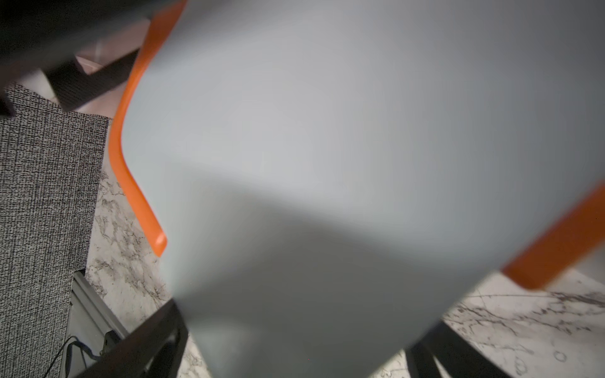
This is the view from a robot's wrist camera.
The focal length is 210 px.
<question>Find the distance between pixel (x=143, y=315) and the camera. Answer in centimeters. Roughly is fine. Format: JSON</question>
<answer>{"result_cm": 36}</answer>
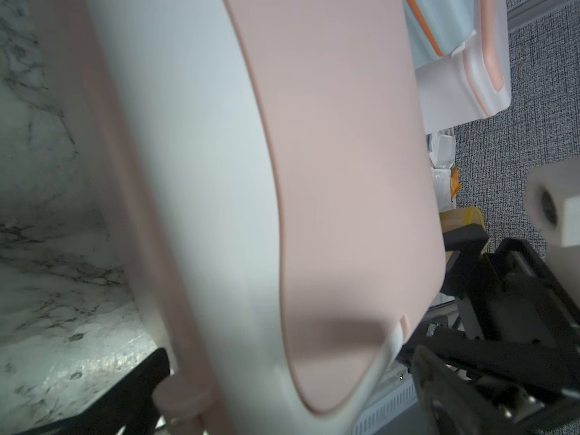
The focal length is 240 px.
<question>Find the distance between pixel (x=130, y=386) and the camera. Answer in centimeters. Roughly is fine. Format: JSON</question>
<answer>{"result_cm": 7}</answer>
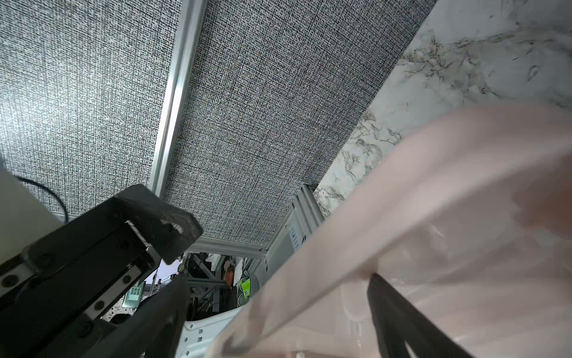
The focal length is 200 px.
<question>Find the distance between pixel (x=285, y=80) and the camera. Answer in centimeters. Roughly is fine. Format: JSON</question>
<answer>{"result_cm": 45}</answer>
